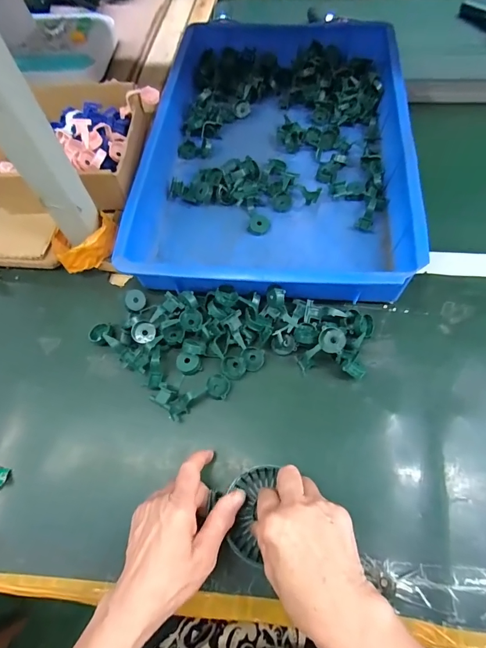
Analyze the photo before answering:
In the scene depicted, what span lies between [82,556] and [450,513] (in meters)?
0.38

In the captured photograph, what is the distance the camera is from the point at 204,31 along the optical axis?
2.159 feet

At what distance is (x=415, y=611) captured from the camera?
0.34 metres

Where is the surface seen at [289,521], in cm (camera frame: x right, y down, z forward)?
(3.7, 15.8, 29.3)

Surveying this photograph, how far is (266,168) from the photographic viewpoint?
0.56 metres

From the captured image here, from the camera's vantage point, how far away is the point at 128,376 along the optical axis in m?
0.45

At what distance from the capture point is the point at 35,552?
0.38 meters

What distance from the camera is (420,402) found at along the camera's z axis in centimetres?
42.0

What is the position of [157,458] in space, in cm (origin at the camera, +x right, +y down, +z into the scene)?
(-9.8, 15.3, 41.9)

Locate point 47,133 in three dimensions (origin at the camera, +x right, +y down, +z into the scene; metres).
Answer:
(-0.206, -0.201, 0.387)

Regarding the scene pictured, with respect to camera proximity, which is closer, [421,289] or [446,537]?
[446,537]

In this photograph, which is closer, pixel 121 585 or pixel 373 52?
pixel 121 585

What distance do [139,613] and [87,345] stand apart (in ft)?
0.97

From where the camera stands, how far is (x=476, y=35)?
76.4cm

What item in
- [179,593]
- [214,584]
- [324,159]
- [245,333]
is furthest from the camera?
[324,159]

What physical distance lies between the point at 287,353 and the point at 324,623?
258mm

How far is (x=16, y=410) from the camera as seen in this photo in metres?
0.46

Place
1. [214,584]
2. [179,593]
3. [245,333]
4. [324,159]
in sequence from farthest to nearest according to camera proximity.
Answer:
[324,159], [245,333], [214,584], [179,593]

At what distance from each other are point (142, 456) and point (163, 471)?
29mm

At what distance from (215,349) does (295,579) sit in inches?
9.48

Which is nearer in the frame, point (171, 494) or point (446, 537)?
point (171, 494)

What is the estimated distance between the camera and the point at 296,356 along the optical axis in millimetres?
446

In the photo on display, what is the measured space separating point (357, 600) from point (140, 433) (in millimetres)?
266
